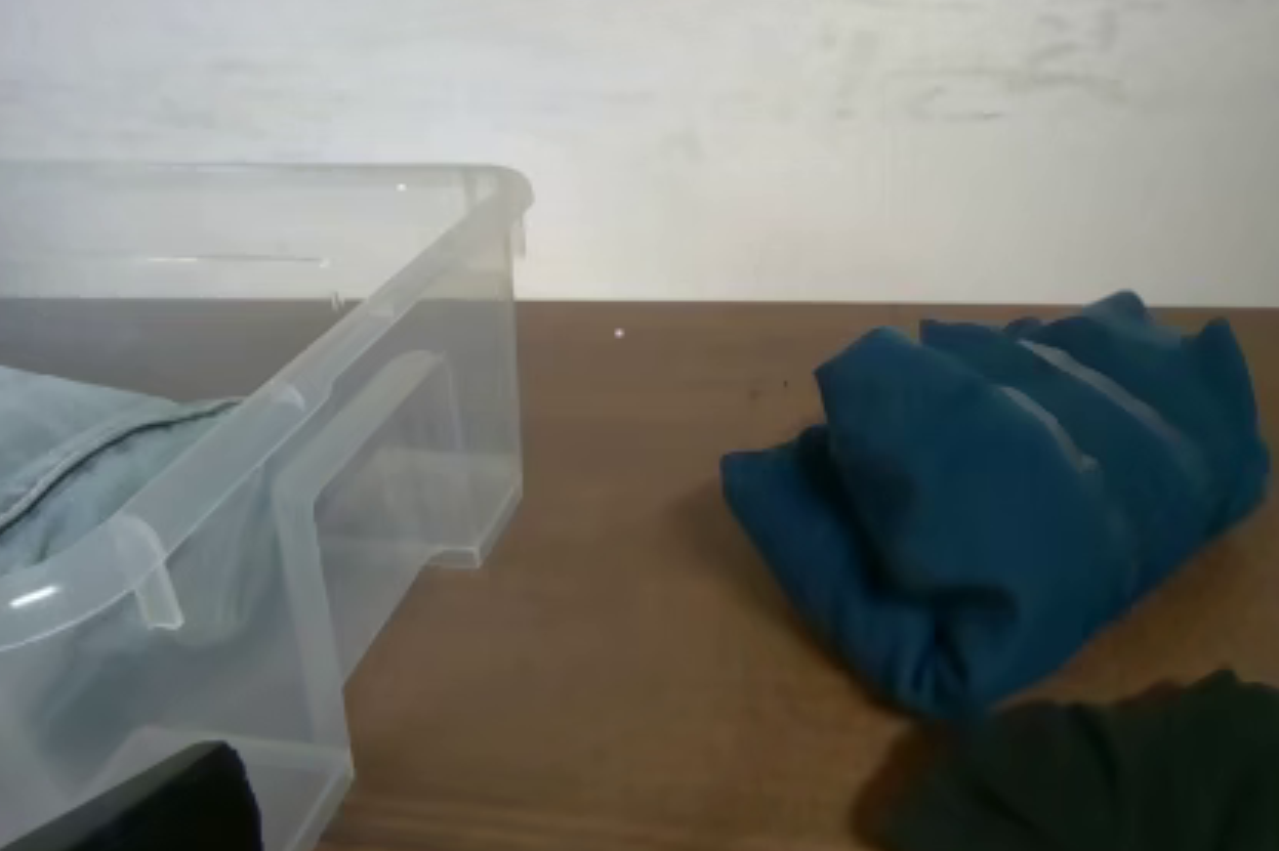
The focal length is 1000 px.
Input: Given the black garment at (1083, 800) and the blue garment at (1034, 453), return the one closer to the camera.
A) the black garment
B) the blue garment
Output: A
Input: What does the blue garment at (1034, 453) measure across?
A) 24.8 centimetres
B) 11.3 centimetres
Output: B
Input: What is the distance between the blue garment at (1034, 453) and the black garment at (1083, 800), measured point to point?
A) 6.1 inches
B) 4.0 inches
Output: B
